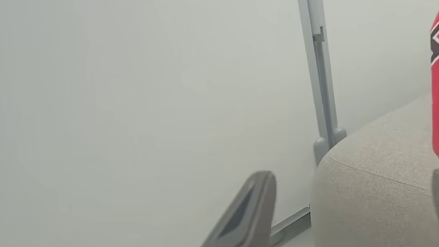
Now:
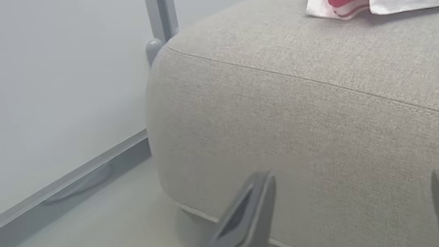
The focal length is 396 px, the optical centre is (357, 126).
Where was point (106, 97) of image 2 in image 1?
[284, 182]
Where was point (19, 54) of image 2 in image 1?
[234, 154]
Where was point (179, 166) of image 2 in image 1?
[331, 244]
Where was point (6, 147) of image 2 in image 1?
[219, 218]
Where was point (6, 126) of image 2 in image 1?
[221, 203]
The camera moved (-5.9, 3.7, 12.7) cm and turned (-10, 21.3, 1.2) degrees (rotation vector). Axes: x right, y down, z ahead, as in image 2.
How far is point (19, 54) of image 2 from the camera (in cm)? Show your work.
Match in image 1: (234, 154)
Lens distortion: too large to triangulate
Estimated depth ≈ 55.8 cm
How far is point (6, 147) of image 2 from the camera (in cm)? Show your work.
Match in image 1: (219, 218)
Lens distortion: too large to triangulate
Estimated depth ≈ 57.3 cm
